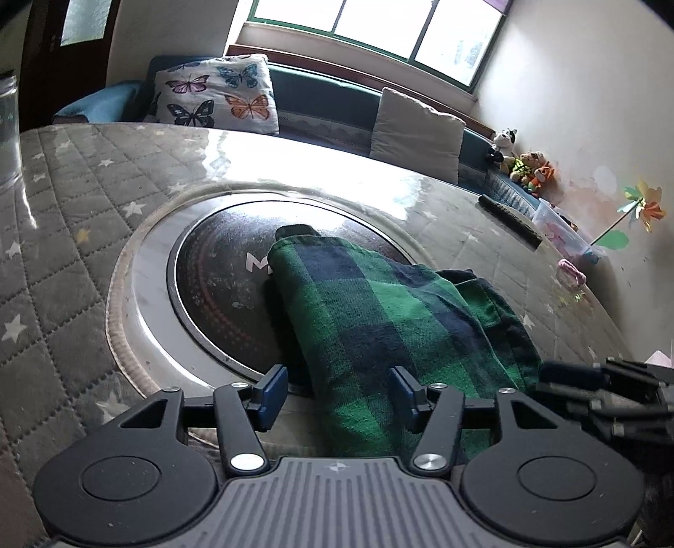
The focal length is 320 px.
range to pixel 206,299: 0.211 m
pixel of the dark hotplate: 223,287
the black remote camera depth: 0.577 m
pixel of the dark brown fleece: not in frame
pixel 434,70 camera distance: 2.179 m
